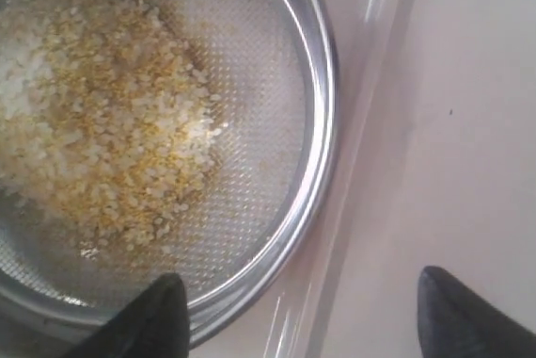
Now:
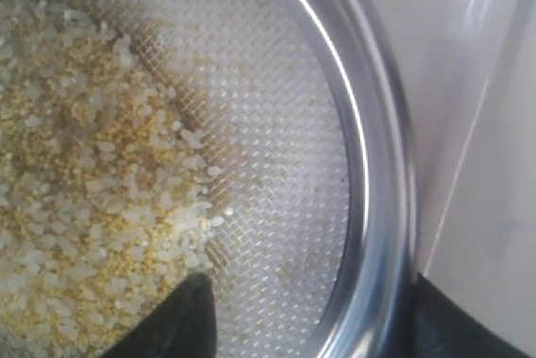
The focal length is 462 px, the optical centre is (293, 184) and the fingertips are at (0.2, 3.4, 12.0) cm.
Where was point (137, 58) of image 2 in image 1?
[163, 23]
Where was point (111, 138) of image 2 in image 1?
[147, 73]
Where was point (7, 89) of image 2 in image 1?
[81, 38]
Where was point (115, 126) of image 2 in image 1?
[149, 65]
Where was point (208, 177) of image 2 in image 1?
[210, 102]
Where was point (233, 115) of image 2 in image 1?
[227, 59]
